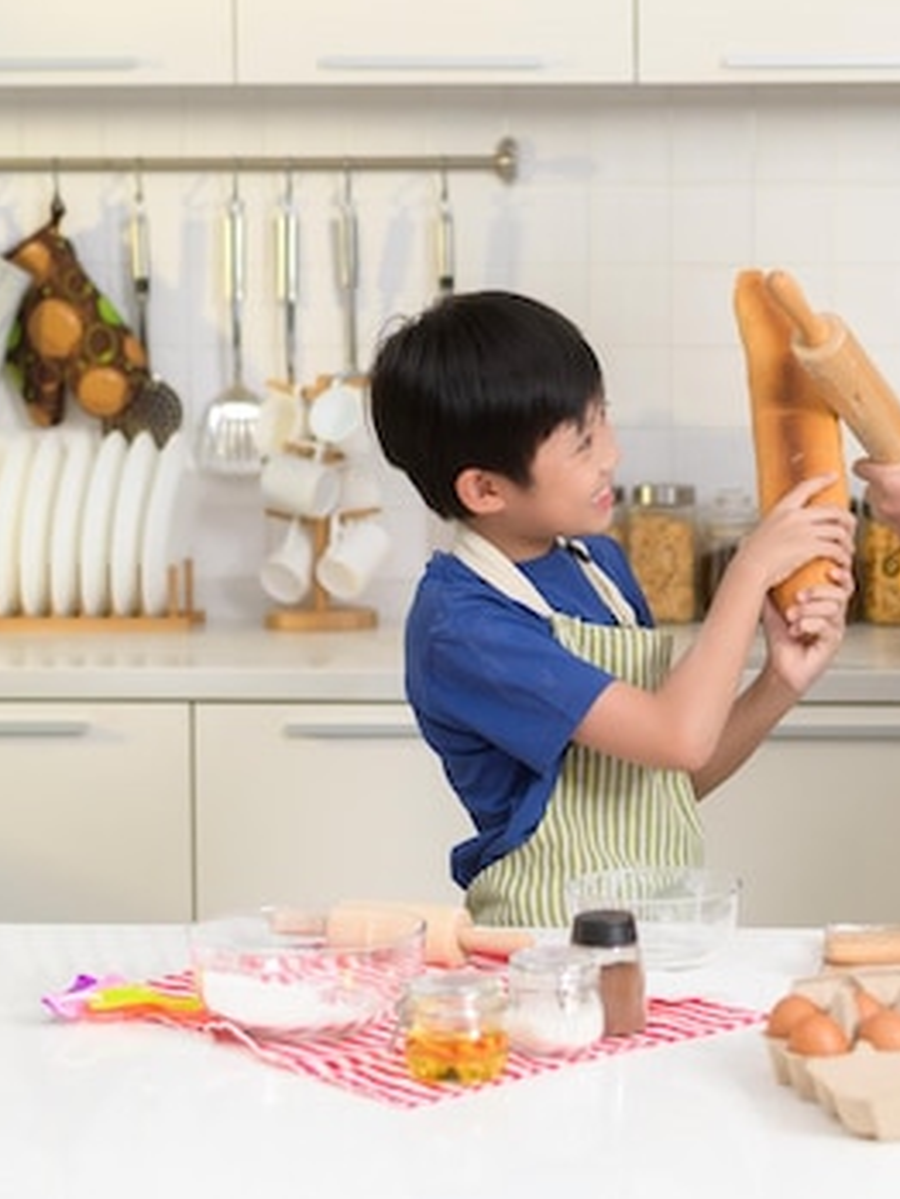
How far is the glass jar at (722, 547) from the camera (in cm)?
389.3
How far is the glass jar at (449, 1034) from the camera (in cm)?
170.9
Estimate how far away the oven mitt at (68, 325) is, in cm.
403.1
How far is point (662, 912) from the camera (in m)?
1.99
